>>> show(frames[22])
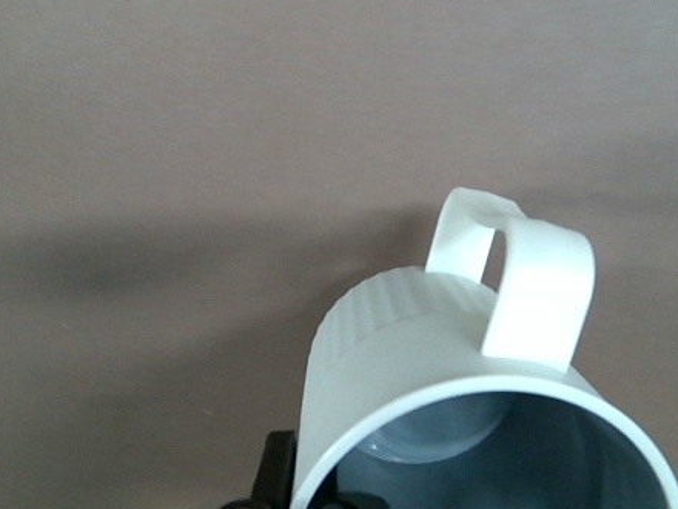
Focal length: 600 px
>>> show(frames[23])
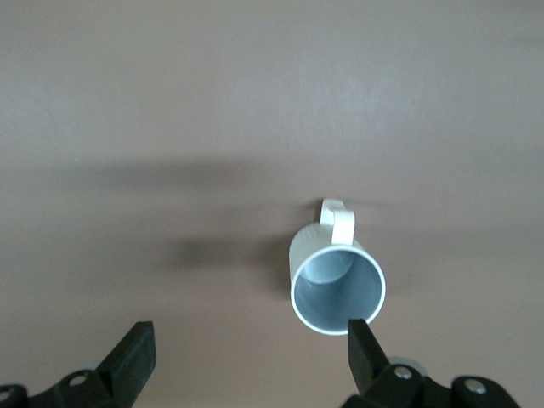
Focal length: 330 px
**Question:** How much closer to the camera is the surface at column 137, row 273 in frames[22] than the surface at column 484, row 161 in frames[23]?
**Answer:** 4.3 in.

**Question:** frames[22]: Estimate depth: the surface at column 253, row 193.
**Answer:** 8.6 in.

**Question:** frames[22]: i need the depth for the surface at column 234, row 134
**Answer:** 8.5 in.

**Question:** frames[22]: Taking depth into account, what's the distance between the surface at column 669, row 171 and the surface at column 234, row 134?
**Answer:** 6.1 in.

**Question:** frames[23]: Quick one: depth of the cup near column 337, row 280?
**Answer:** 14.0 in.

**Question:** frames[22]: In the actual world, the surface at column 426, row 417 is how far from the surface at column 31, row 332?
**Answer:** 6.2 in.

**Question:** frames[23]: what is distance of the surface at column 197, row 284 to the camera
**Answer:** 14.5 in.

